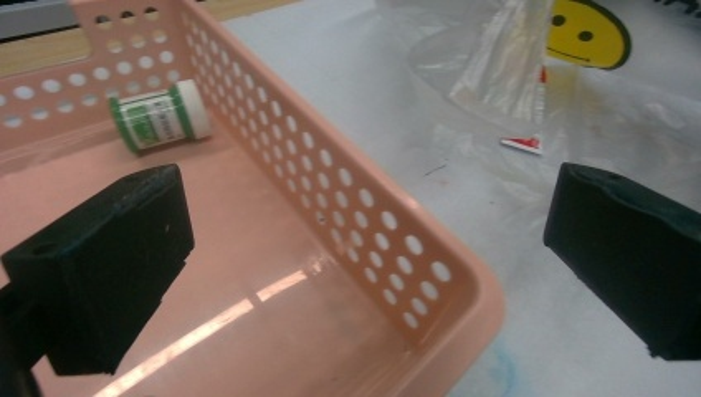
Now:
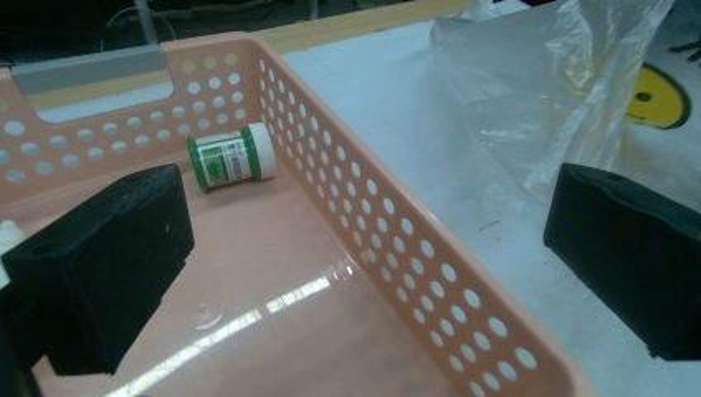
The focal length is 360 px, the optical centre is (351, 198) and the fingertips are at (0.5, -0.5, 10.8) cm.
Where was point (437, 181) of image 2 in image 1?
[382, 130]
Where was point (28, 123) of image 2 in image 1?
out of view
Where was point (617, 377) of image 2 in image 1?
[559, 303]
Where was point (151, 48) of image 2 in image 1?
[56, 1]
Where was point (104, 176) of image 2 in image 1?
[26, 146]
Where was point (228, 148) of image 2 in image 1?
[154, 107]
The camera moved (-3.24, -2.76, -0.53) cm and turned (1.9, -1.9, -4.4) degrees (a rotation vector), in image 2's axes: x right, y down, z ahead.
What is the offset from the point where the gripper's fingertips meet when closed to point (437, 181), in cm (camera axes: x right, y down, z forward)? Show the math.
In image 1: (382, 130)
Lens distortion: small
With the camera's turn undone = (382, 130) rotated by (-1.9, 1.9, 4.4) degrees = (399, 145)
Disparity in x = 399 - 437 = -38 px
Pixels from centre = 399 - 351 = 48 px
Depth = (focal length × move right - pixels from centre × move ahead) / disparity = (360 × (-3.24) - 48 × (-0.53)) / (-38) = (-1166.4 - (-25.44)) / (-38) = -1140.96 / (-38) = 30.0 cm
Right of the camera = (x - centre x) × depth / focal length = (437 - 351) × 30.0 / 360 = 7.2 cm
Down from the camera = (y - centre y) × depth / focal length = (181 - 198) × 30.0 / 360 = -1.4 cm
From the fingertips = (right, down, depth) - fingertips = (7.2, -1.4, 30.0) - (0.5, -0.5, 10.8) = (6.7, -0.9, 19.2) cm
Would closing now pinch that exact spot? no
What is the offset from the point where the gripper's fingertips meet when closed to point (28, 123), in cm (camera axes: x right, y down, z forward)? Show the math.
In image 1: out of view, so can't triangulate
Depth by eye ≈ 21.5 cm
Right of the camera ≈ -19.4 cm
Down from the camera ≈ -4.6 cm
From the fingertips = (right, down, depth) - fingertips = (-19.4, -4.6, 21.5) - (0.5, -0.5, 10.8) = (-19.9, -4.1, 10.7) cm
Would closing now pinch that exact spot? no
